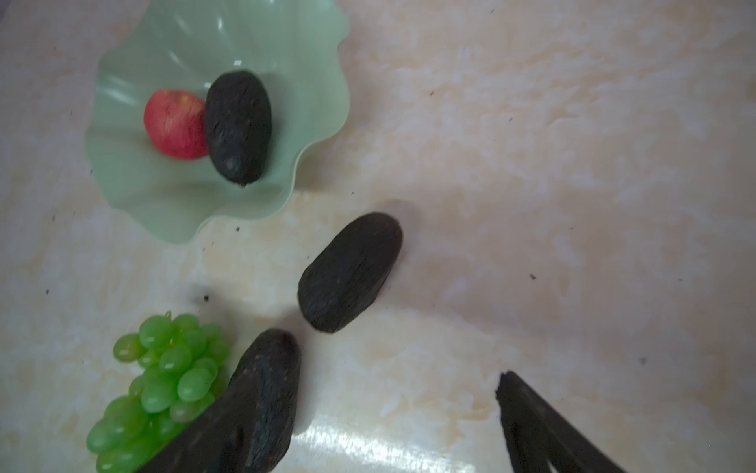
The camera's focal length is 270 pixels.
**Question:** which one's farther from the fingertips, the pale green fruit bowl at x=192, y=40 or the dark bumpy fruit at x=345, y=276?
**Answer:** the pale green fruit bowl

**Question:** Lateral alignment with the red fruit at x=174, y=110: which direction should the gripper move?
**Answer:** left

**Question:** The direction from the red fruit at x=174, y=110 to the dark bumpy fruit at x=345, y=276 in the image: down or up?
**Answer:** down

